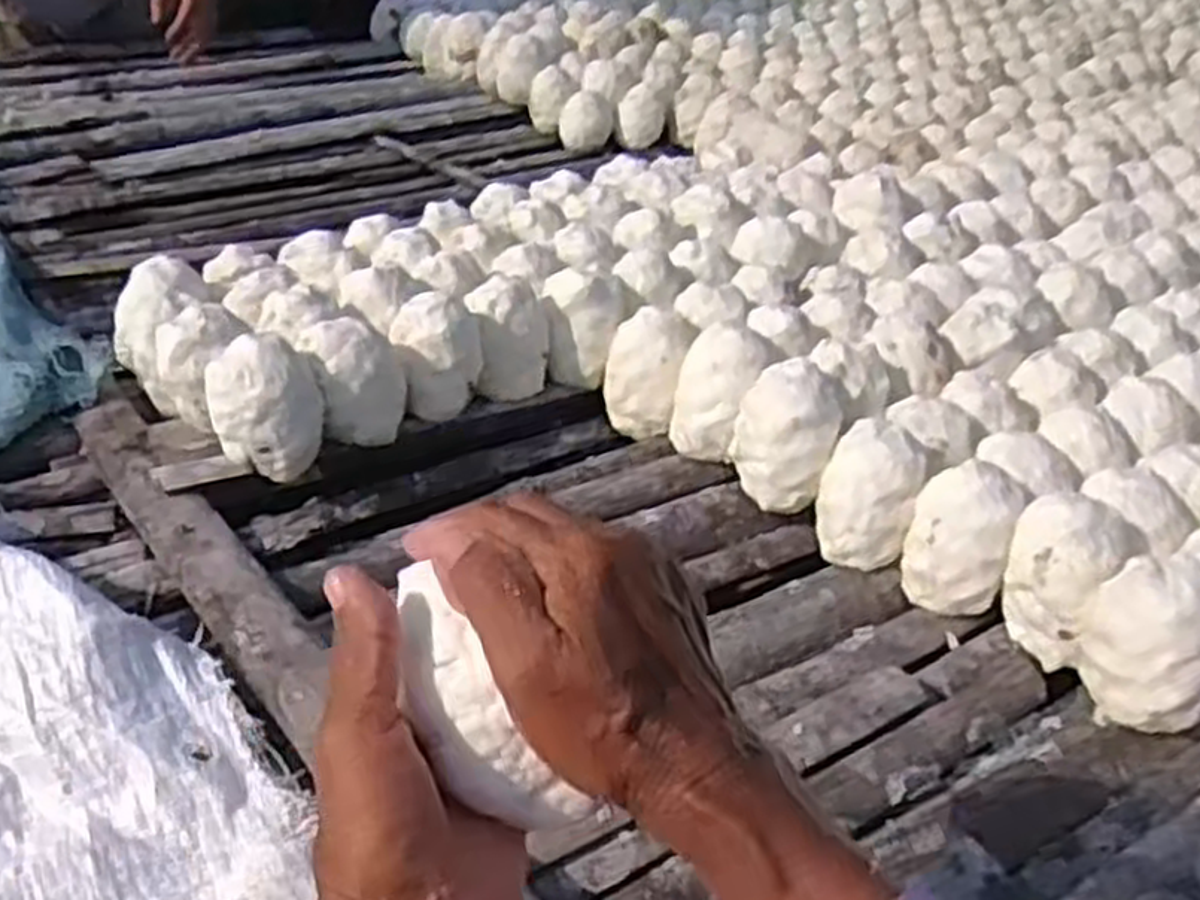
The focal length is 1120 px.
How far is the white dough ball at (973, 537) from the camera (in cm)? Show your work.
Endpoints: (986, 462), (934, 613)
Real size ≈ 12.1 cm
Apparent size = √((986 − 934)² + (613 − 462)²) = 160 px
Distance = focal length × real size / apparent size = 1120 × 12.1 / 160 = 84.7 cm
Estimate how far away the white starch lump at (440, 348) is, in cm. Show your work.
Endpoints: (434, 291), (434, 421)
Real size ≈ 11.3 cm
Apparent size = 421 − 291 = 130 px
Distance = focal length × real size / apparent size = 1120 × 11.3 / 130 = 97.4 cm
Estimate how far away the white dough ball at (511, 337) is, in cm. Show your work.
Endpoints: (498, 273), (518, 400)
Real size ≈ 11.8 cm
Apparent size = √((518 − 498)² + (400 − 273)²) = 129 px
Distance = focal length × real size / apparent size = 1120 × 11.8 / 129 = 102.4 cm
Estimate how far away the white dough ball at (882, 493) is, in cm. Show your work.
Endpoints: (897, 425), (839, 566)
Real size ≈ 12.0 cm
Apparent size = √((897 − 839)² + (566 − 425)²) = 152 px
Distance = focal length × real size / apparent size = 1120 × 12.0 / 152 = 88.4 cm
